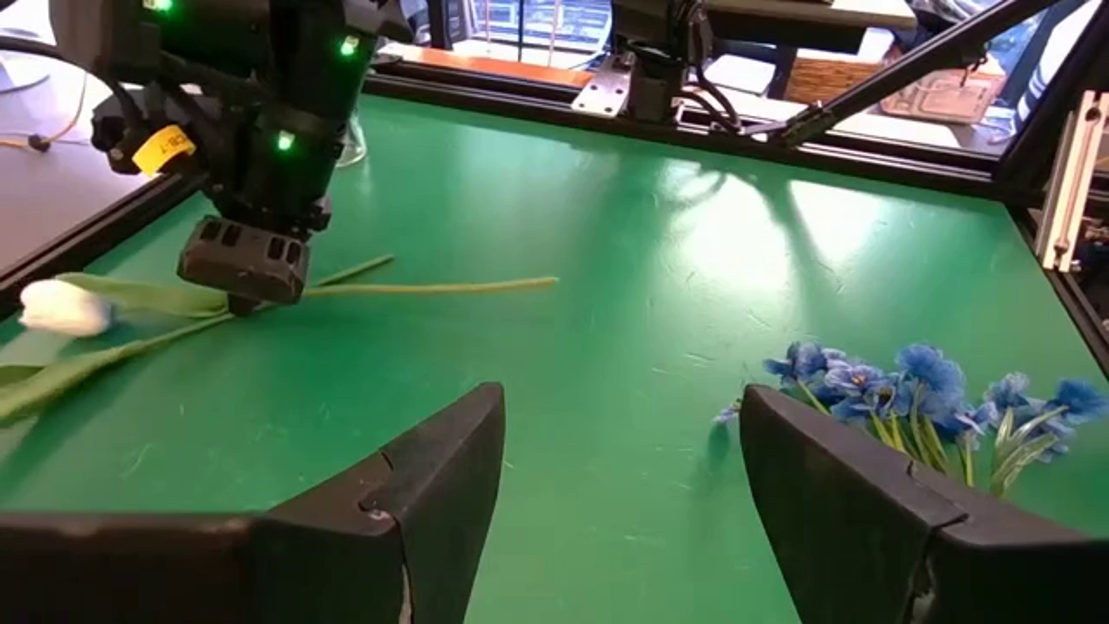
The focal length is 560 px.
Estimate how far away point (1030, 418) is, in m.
0.33
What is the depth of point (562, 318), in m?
0.39
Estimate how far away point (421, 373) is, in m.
0.35
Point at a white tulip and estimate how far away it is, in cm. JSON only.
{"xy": [71, 309], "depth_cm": 33.5}
